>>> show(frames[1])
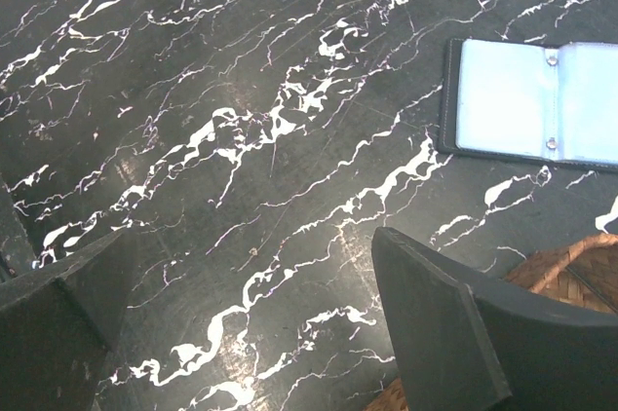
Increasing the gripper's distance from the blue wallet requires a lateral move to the left.
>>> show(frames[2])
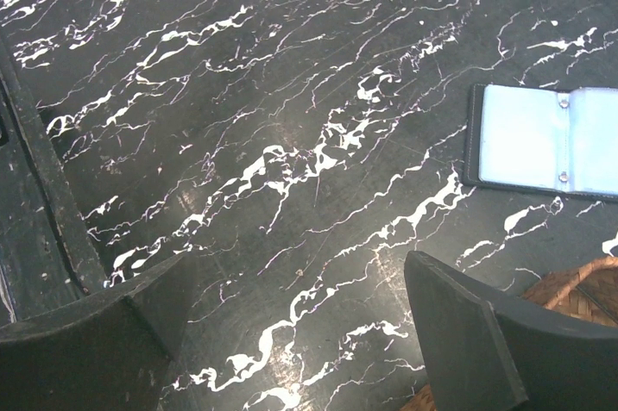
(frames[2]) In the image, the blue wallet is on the right.
